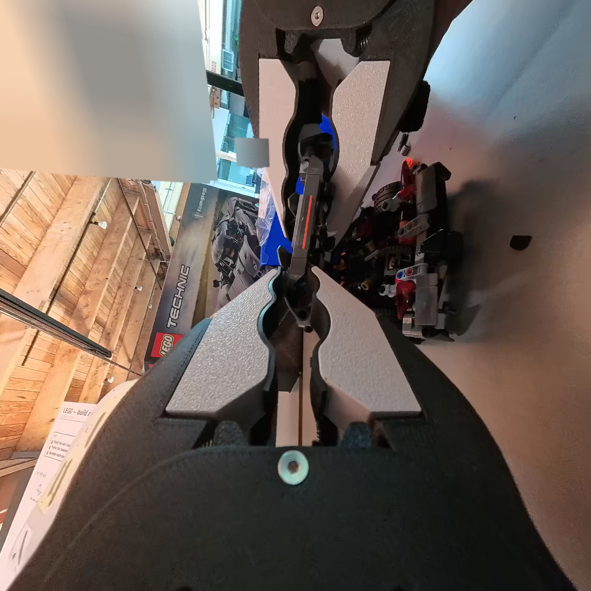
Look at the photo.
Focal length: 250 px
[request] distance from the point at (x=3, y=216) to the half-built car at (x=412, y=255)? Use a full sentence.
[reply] The estimated distance from the half-built car at (x=412, y=255) to the point at (x=3, y=216) is 3886 mm.
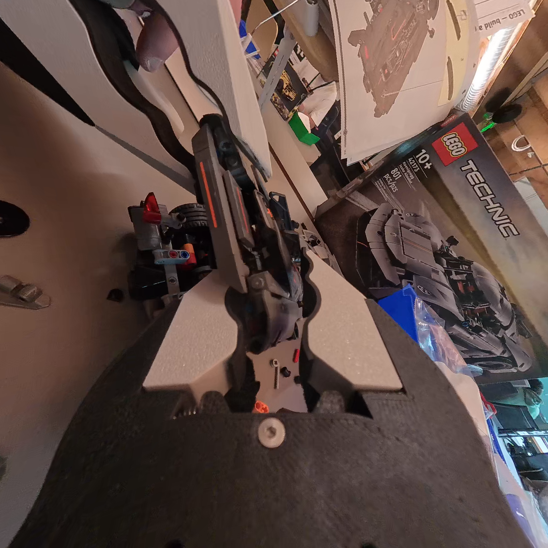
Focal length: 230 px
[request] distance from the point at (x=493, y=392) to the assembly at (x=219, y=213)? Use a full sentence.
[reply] The estimated distance from the assembly at (x=219, y=213) to the point at (x=493, y=392) is 3873 mm.
